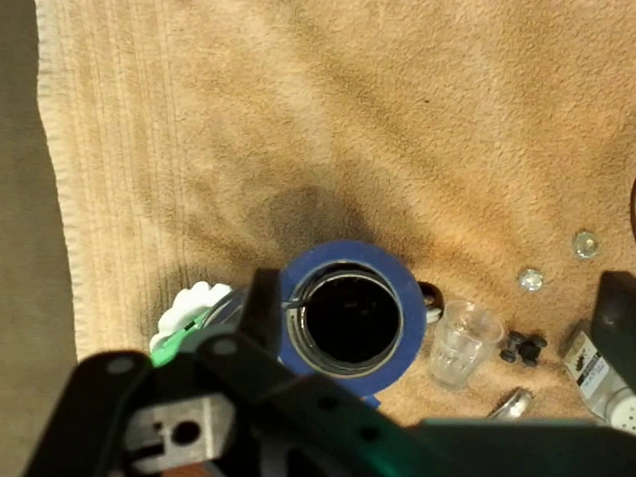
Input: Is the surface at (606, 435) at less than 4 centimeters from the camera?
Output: No
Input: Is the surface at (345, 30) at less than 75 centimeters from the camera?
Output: Yes
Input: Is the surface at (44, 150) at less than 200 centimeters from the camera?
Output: Yes
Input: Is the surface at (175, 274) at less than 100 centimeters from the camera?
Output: Yes
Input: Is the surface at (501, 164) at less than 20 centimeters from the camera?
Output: No
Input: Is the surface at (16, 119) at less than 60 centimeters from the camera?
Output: No
